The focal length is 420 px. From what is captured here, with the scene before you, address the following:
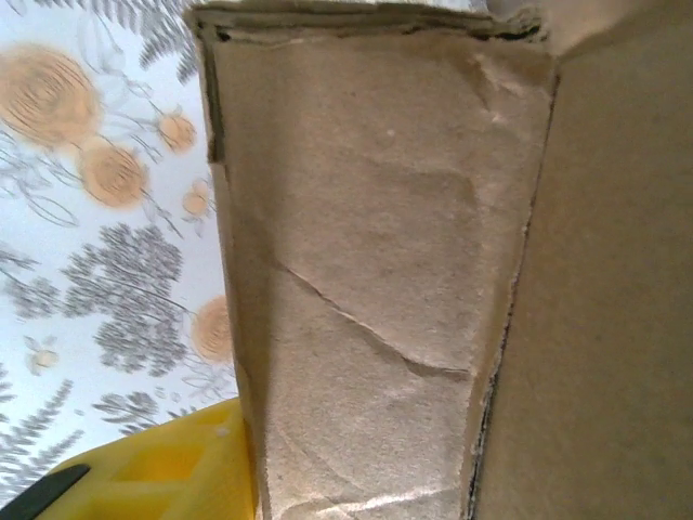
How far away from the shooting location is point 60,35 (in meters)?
0.18

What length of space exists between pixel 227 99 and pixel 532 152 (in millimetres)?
49

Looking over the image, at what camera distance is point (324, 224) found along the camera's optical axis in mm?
73

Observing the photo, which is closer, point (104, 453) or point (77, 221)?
point (104, 453)

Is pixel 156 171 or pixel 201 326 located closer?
pixel 156 171

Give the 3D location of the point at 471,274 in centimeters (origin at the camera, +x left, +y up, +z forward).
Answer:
(-2.1, -0.2, 7.3)

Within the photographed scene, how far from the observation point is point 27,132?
176 mm

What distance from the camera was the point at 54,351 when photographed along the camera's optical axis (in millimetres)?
196

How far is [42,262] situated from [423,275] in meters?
0.19

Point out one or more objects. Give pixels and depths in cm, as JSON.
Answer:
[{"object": "creased cardboard wall", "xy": [368, 282], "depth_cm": 7.5}]

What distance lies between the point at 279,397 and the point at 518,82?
68mm

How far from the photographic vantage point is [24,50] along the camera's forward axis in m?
0.17

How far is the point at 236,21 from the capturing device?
65mm

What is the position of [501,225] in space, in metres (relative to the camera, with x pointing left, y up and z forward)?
(-0.025, 0.006, 0.069)

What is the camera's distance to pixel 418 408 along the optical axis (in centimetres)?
8.1

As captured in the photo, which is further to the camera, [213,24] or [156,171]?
[156,171]

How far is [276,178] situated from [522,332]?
0.156 ft

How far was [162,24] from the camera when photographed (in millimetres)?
206
